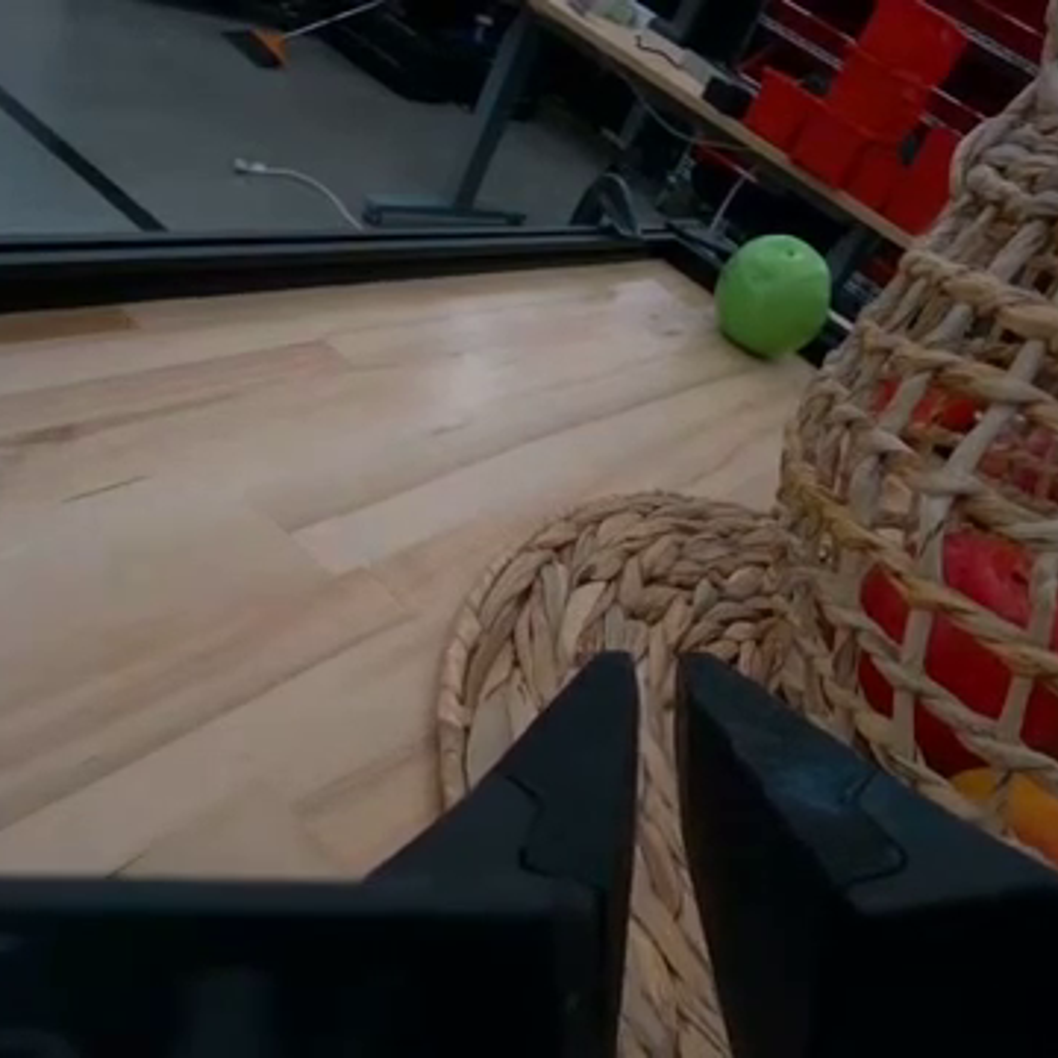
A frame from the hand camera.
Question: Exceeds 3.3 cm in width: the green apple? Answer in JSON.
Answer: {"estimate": true}

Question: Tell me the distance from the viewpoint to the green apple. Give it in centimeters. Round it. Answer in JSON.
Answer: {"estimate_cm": 66}

